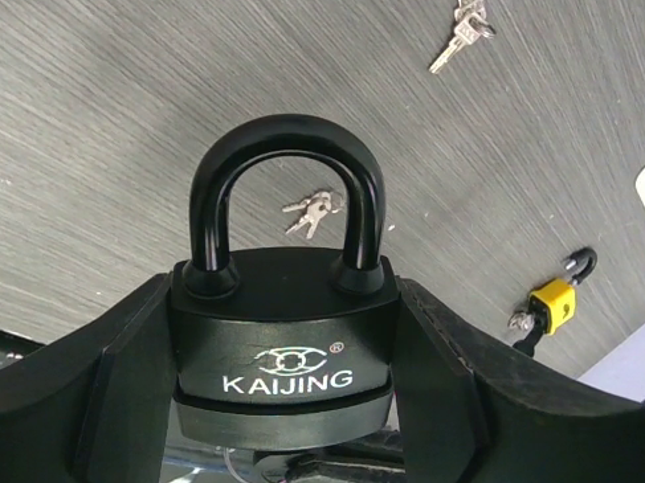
- Between the key at x=472, y=29 and the black padlock at x=281, y=310, which is nearer the lens?
= black padlock
- Does the black padlock at x=281, y=310 measure less than 3 centimetres from side to side? Answer yes or no.
= No.
- In the actual world, the black padlock at x=281, y=310 is how far from the key at x=472, y=29? (in cm)
= 26.6
